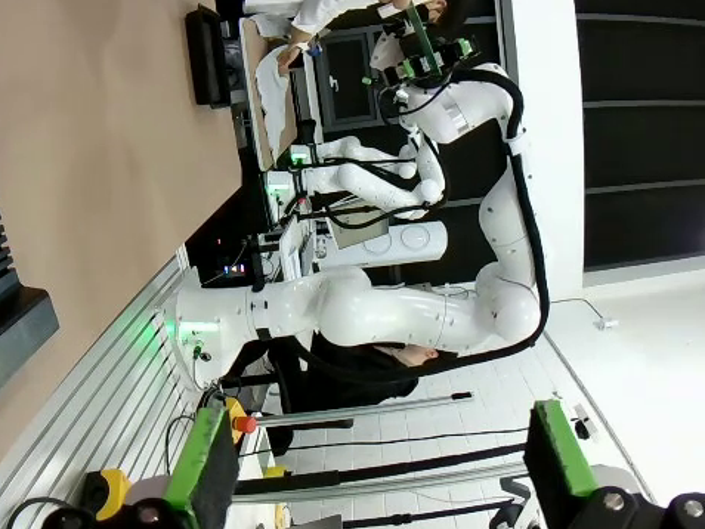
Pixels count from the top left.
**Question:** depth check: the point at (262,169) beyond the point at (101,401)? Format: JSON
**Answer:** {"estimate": true}

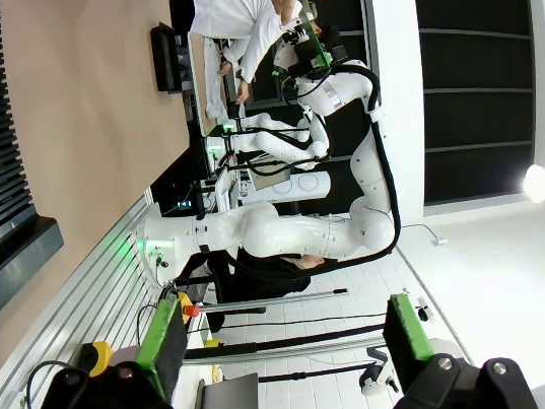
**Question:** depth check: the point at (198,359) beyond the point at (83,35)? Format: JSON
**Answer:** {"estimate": true}

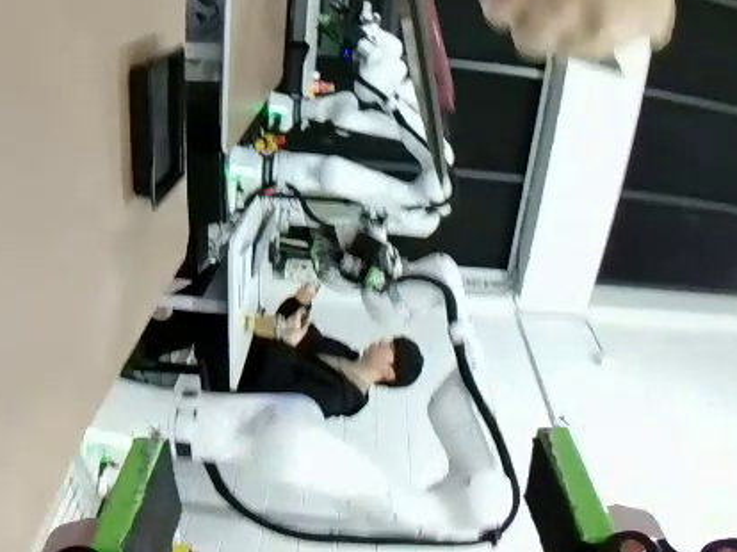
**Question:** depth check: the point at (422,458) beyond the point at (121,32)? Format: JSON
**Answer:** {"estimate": true}

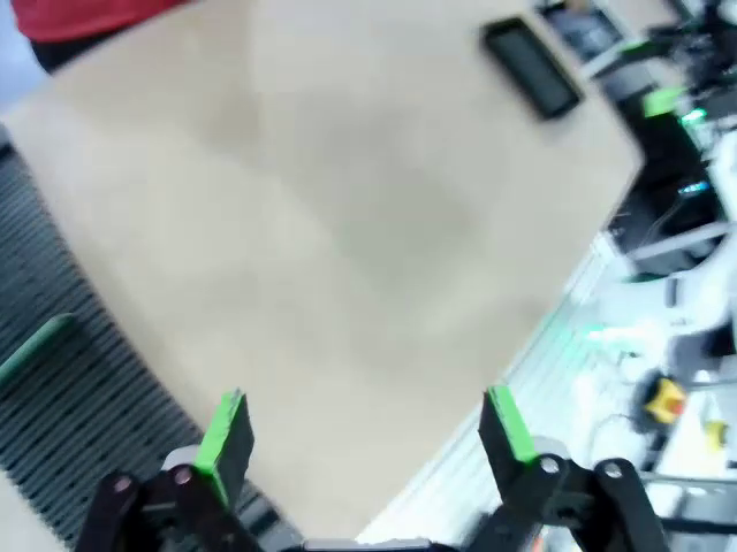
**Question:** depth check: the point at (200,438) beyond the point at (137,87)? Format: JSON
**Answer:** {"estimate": false}

